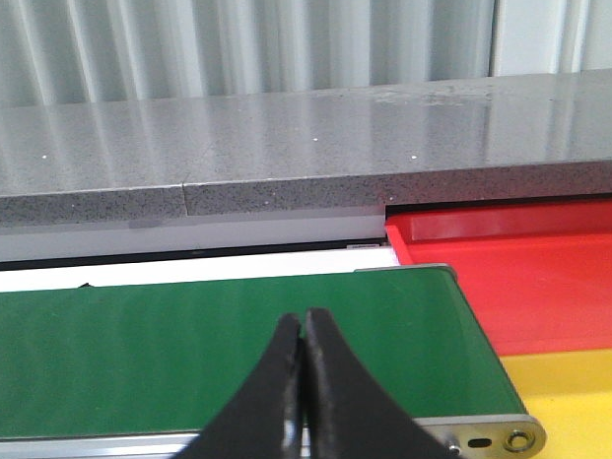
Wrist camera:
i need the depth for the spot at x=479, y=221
It's roughly 55.6 centimeters from the lens.
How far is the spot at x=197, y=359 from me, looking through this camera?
Approximately 30.2 centimeters.
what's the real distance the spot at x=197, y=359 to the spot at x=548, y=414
My estimate is 23.7 centimeters.
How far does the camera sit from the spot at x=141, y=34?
Around 105.8 centimeters.
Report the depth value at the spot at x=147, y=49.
107.3 centimeters or so.
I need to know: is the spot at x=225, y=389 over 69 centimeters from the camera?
no
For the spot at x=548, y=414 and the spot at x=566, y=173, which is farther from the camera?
I'd go with the spot at x=566, y=173.
